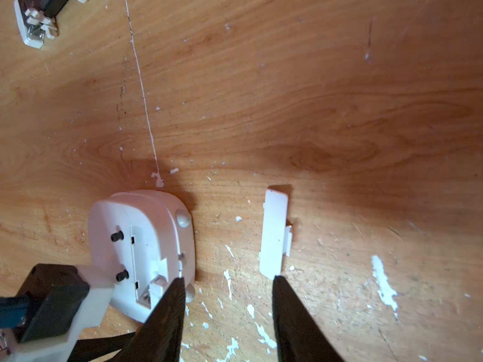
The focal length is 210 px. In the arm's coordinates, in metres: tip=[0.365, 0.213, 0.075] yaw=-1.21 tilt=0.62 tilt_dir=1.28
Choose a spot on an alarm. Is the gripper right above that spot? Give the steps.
Alarm: pixel (143, 219)
Going straight down, the gripper lands at: (272, 241)
Error right in the picture ≈ -0.084 m
Error up in the picture ≈ 0.009 m
Picture right, in the arm's axes = (cos(yaw), sin(yaw)) = (cos(-1.21), sin(-1.21)) = (0.353, -0.936)
Picture up, in the arm's axes = (-sin(yaw), cos(yaw)) = (0.936, 0.353)
Move = error right × picture right + error up × picture up = -0.084 × (0.353, -0.936) + 0.009 × (0.936, 0.353) = (-0.021, 0.082) m
Goal = tip + move = (0.365, 0.213) + (-0.021, 0.082) = (0.344, 0.295) m
Length of the move = √((-0.021)² + 0.082²) = 0.085 m
Lined up (within 0.02 m)? 0.085 ≥ 0.02, so no
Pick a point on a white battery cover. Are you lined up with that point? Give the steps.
White battery cover: pixel (276, 232)
Going straight down, the gripper lands at: (272, 241)
Error right in the picture ≈ 0.002 m
Error up in the picture ≈ 0.006 m
Picture right, in the arm's axes = (cos(yaw), sin(yaw)) = (cos(-1.21), sin(-1.21)) = (0.353, -0.936)
Picture up, in the arm's axes = (-sin(yaw), cos(yaw)) = (0.936, 0.353)
Move = error right × picture right + error up × picture up = 0.002 × (0.353, -0.936) + 0.006 × (0.936, 0.353) = (0.006, 0.000) m
Goal = tip + move = (0.365, 0.213) + (0.006, 0.000) = (0.371, 0.213) m
Length of the move = √(0.006² + 0.000²) = 0.006 m
Lined up (within 0.02 m)? 0.006 < 0.02, so yes
